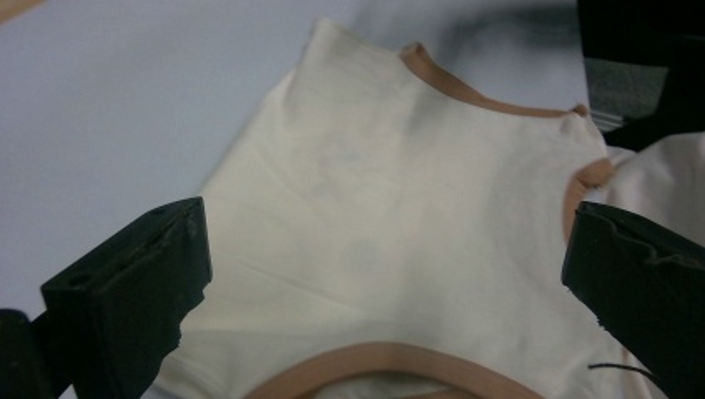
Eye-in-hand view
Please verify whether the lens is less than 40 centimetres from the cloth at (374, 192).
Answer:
Yes.
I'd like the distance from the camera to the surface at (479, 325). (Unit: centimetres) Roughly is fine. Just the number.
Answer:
17
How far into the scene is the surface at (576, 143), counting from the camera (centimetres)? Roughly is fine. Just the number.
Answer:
25
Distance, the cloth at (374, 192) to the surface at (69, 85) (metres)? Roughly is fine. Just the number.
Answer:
0.24
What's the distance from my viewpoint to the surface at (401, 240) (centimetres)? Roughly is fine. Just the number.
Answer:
20
